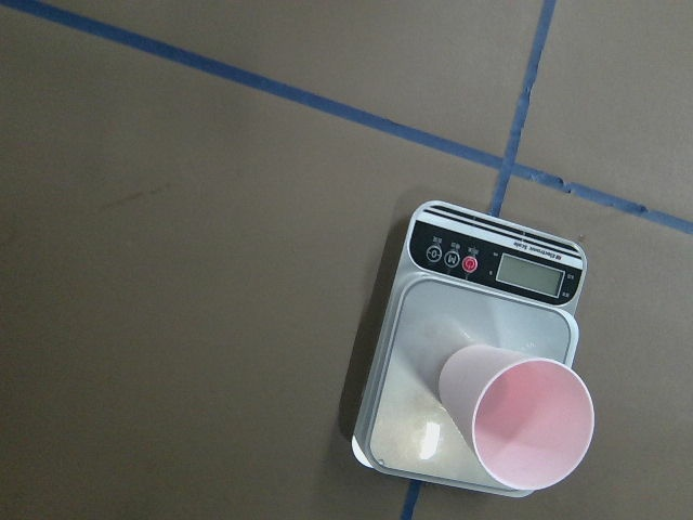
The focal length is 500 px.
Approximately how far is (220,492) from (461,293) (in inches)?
8.96

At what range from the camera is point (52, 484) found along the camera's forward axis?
0.352 meters

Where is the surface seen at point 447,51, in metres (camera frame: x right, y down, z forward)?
(0.072, -0.151, 0.360)

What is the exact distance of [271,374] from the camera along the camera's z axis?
1.202 feet

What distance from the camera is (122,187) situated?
1.112 ft

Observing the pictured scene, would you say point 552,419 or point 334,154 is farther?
point 334,154

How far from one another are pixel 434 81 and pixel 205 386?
0.895 ft

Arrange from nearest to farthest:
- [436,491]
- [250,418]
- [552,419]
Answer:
[552,419] → [250,418] → [436,491]

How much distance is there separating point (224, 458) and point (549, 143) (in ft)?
1.100

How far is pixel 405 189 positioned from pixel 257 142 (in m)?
0.110

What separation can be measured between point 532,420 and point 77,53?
1.231ft

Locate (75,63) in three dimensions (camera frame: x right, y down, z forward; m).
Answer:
(-0.177, -0.130, 0.326)

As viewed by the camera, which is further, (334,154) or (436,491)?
(436,491)

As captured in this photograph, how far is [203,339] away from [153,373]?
4.2 centimetres

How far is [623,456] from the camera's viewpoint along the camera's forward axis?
417mm

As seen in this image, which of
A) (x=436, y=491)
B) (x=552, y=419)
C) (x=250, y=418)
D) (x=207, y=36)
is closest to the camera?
(x=552, y=419)

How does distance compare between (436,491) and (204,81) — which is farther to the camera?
(436,491)

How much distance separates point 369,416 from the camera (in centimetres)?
35.2

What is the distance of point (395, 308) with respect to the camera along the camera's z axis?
34.3cm

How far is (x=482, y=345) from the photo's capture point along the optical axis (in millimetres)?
346

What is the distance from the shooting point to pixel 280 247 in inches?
14.08

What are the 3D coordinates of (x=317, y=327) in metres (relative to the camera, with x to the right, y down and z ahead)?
(-0.021, 0.047, 0.368)

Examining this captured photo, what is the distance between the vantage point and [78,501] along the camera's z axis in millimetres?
355
